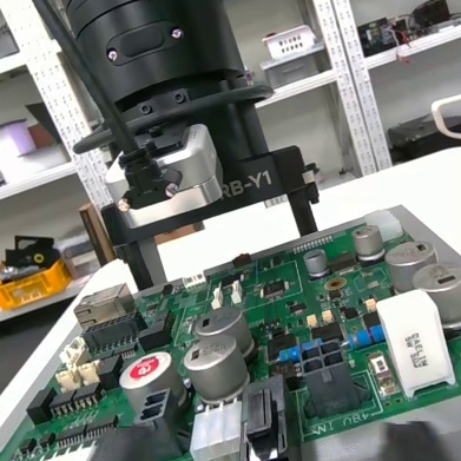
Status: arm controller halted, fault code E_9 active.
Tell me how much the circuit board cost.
I can't tell the circuit board's price from this photo.
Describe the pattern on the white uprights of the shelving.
The white uprights are covered in rows of small holes.
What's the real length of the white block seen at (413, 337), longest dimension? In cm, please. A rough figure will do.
Around 3 centimeters long.
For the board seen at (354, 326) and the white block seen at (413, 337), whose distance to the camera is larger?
Looks like the board.
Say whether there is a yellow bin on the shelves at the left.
Yes, there is a yellow bin on a shelf at the left.
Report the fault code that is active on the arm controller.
The active fault code is E_9.
